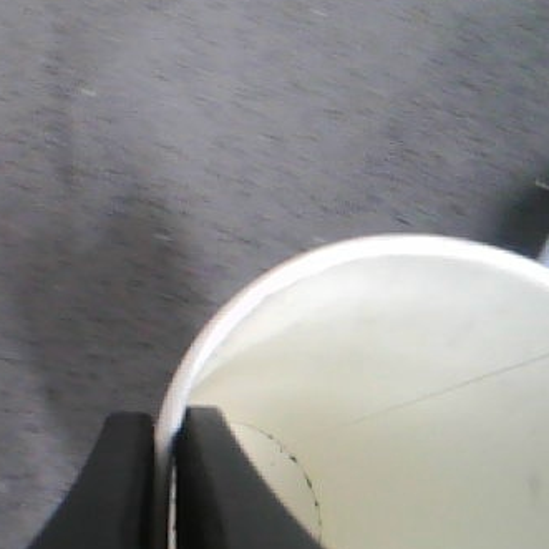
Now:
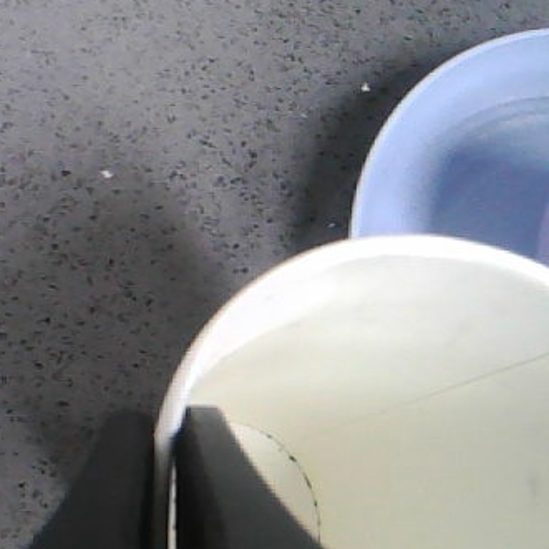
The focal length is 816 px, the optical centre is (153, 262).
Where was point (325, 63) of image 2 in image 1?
[514, 160]
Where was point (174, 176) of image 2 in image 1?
hidden
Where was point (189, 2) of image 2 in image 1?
[401, 98]
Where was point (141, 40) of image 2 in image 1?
[360, 127]
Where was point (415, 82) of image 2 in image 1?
out of view
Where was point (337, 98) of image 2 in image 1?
[522, 191]
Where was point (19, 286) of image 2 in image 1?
hidden
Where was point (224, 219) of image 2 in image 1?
hidden
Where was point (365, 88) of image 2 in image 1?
[547, 184]
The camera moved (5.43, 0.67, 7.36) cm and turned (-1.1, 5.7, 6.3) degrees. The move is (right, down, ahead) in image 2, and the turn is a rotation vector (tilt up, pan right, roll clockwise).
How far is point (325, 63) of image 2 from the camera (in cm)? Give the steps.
Same point in image 1: (514, 160)
Lens distortion: small
With the camera's turn undone = (514, 160) rotated by (1.1, -5.7, -6.3) degrees = (408, 115)
Disparity in x = 408 - 325 = 83 px
Pixels from centre = 408 - 153 = 255 px
Depth = (focal length * move right - pixels from centre * move ahead) / disparity = (816 * 5.43 - 255 * 7.36) / 83 = (4430.88 - 1876.8) / 83 = 2554.08 / 83 = 30.8 cm
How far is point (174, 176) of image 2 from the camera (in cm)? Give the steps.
Same point in image 1: hidden, so can't triangulate
Depth ~ 28.6 cm
